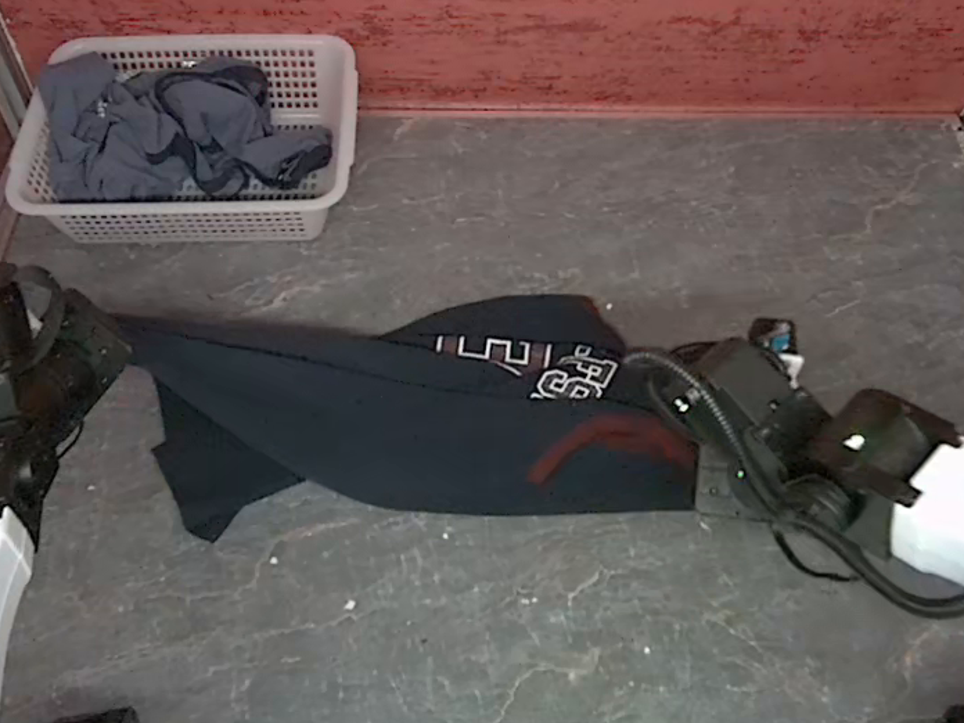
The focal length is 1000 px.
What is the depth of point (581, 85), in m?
1.249
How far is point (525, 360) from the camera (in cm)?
98.4
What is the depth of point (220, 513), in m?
0.887
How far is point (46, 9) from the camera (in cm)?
115.3
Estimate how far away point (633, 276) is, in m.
1.094
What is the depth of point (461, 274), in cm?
109.4
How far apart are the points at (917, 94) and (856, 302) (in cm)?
34.8
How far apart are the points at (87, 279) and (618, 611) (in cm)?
64.3
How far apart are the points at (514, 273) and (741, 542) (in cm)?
35.4
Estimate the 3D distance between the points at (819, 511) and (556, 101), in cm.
77.7
